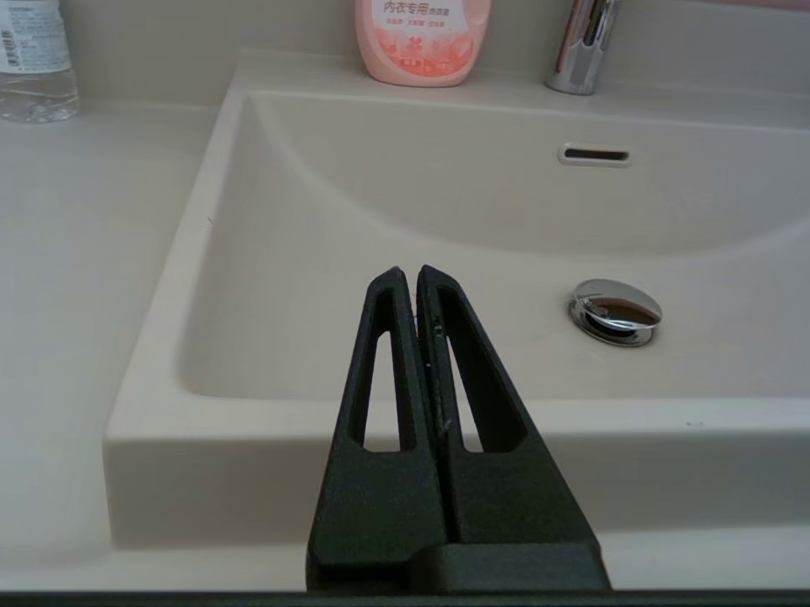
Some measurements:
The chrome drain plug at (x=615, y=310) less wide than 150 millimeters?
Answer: Yep
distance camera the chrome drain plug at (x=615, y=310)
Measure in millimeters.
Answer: 410 millimeters
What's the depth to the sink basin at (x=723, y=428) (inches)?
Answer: 7.1 inches
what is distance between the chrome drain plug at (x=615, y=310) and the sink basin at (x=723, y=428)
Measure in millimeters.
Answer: 243 millimeters
